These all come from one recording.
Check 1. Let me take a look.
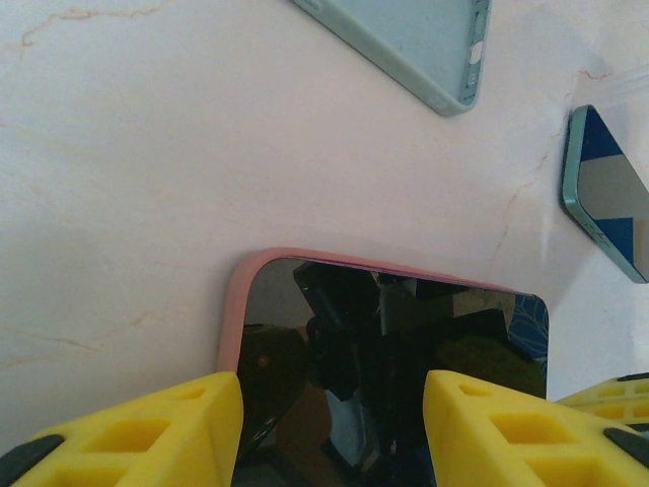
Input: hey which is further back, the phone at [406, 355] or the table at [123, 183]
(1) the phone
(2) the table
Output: (1)
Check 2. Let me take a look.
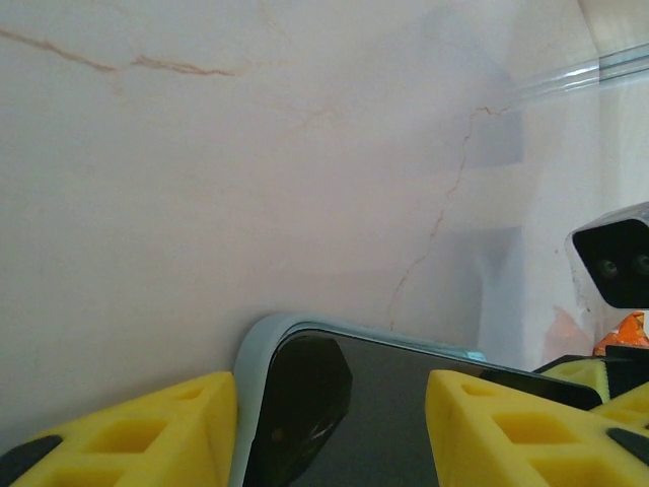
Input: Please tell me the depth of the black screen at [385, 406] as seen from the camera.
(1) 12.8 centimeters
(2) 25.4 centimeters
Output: (1)
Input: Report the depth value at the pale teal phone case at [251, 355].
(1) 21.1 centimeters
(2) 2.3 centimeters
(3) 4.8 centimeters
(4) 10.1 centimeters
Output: (4)
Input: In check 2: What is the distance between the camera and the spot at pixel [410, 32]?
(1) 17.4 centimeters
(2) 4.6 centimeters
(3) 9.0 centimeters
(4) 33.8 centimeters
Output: (1)
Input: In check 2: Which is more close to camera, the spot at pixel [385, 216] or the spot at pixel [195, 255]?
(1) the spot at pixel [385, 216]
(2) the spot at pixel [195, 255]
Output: (2)
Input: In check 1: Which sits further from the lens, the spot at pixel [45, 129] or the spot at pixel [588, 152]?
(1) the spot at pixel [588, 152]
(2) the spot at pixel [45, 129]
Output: (1)
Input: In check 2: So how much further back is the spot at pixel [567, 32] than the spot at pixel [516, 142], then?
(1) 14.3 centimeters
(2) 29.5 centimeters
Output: (1)
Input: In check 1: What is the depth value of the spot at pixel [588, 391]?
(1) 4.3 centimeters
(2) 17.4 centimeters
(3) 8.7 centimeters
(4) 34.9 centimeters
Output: (2)
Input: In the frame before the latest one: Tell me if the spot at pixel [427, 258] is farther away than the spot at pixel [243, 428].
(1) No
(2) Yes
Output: (2)
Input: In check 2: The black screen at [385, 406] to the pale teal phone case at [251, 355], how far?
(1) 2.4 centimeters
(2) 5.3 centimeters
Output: (2)
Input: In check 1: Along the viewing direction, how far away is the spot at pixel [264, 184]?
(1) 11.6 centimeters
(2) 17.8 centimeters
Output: (1)
